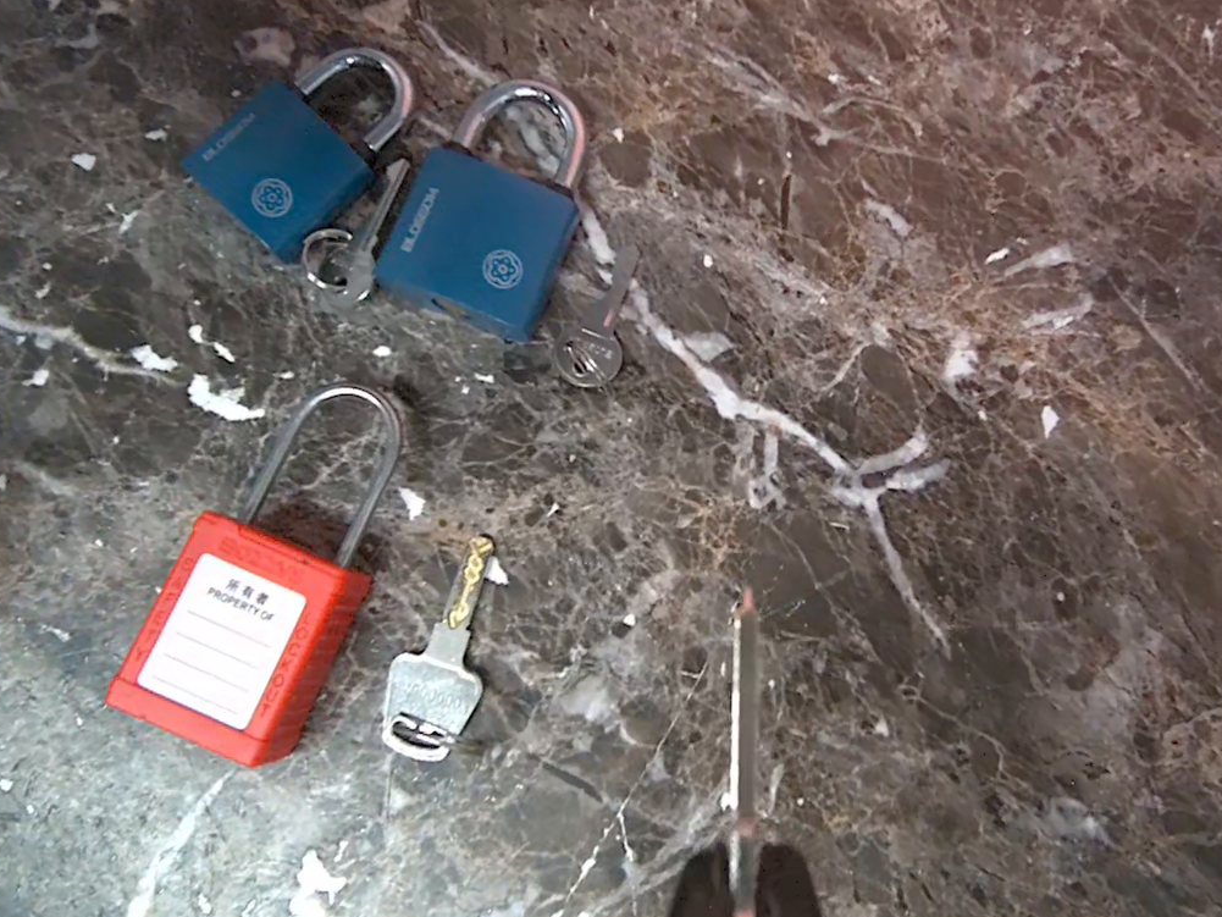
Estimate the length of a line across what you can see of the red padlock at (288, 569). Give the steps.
Real size ~ 4.2 cm
Endpoints: (194, 525), (360, 603)
Size in pixels = sqrt((360 - 194)**2 + (603 - 525)**2) = 183 px
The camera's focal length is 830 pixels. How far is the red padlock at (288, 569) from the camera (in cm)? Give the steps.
Distance from the camera = focal length * real size / size in pixels = 830 * 4.2 / 183 = 19.0 cm
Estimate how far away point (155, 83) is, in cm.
24.2
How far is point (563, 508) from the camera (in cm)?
22.7
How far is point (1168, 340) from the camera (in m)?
0.25
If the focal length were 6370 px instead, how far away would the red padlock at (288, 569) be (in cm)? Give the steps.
Distance from the camera = focal length * real size / size in pixels = 6370 * 4.2 / 183 = 146.2 cm
